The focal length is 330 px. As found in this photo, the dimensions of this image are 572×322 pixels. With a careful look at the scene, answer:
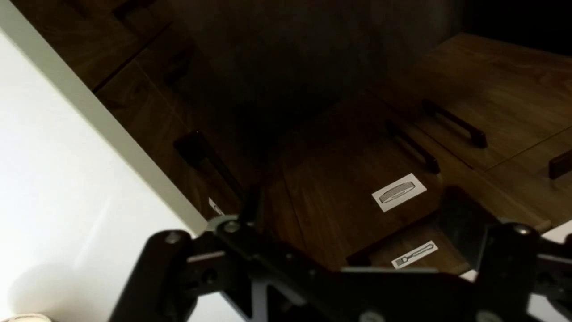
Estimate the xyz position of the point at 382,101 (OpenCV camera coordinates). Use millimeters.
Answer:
(283, -181, 979)

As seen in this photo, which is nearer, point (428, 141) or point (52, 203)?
point (52, 203)

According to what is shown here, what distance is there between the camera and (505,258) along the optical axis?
0.303 feet

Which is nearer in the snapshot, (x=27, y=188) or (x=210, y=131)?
(x=27, y=188)

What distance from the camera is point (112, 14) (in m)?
0.42

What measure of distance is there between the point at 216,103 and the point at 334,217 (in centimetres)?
38.8

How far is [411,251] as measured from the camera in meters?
0.53

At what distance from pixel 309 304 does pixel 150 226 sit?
259 mm

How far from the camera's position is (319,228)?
0.70 meters

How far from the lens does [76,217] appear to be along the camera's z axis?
0.28m

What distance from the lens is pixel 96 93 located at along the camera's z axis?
283mm

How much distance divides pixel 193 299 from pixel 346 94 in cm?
114.1

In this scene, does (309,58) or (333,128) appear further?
(309,58)

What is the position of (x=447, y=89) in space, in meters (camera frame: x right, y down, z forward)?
(0.422, -0.192, 0.864)

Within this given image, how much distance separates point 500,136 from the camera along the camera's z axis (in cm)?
65.3

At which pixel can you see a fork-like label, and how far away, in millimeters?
(415,254), 523 millimeters

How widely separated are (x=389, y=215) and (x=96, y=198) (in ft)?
1.69

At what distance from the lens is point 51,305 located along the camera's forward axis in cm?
32.3
